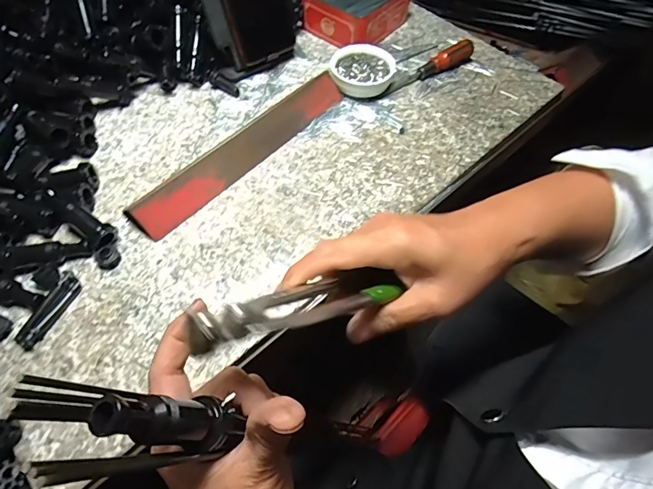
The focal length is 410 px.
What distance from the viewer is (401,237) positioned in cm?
23.4

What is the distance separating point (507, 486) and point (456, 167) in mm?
296

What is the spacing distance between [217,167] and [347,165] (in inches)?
5.11

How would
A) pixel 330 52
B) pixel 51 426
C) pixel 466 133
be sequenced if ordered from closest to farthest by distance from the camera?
1. pixel 51 426
2. pixel 466 133
3. pixel 330 52

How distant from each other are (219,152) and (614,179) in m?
0.33

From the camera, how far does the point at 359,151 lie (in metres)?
0.43

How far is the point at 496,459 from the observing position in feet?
0.78

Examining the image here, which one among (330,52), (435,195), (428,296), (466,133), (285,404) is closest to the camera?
(285,404)

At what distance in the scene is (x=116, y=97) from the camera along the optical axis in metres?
0.44

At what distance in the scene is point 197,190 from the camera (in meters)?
0.38

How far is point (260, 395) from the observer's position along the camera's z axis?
224mm

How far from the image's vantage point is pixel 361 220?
1.249 feet

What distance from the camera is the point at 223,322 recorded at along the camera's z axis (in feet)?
0.61

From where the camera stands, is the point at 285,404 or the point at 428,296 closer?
the point at 285,404

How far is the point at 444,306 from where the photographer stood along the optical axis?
9.43 inches

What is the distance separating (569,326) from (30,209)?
0.57 metres

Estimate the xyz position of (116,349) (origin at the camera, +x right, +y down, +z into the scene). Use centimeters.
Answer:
(-15.9, 8.0, 30.8)

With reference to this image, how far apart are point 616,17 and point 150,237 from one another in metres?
0.61

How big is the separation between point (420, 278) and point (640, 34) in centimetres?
50.7

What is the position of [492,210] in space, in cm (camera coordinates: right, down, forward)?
(11.3, -2.3, 27.8)

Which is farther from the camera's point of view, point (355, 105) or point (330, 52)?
point (330, 52)

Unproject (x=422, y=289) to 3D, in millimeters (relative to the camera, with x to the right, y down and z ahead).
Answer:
(57, 27, 241)

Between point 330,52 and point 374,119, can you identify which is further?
point 330,52
